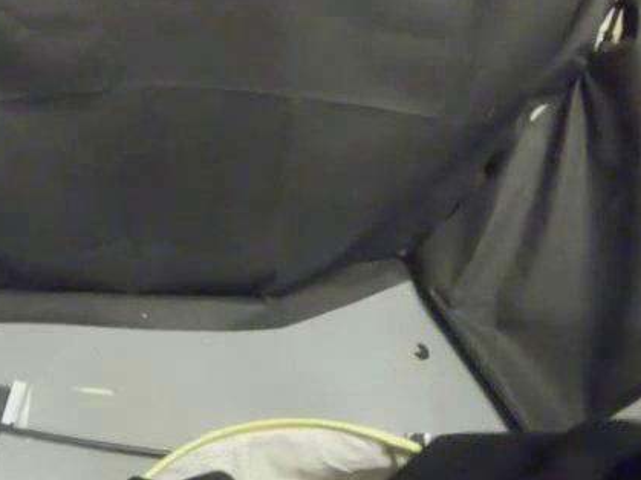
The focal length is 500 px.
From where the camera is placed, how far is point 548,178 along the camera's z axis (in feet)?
1.882

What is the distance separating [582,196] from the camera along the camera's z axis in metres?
0.535

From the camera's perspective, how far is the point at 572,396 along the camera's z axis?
0.478 metres

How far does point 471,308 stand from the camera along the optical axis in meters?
0.579

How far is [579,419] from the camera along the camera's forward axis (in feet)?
1.520
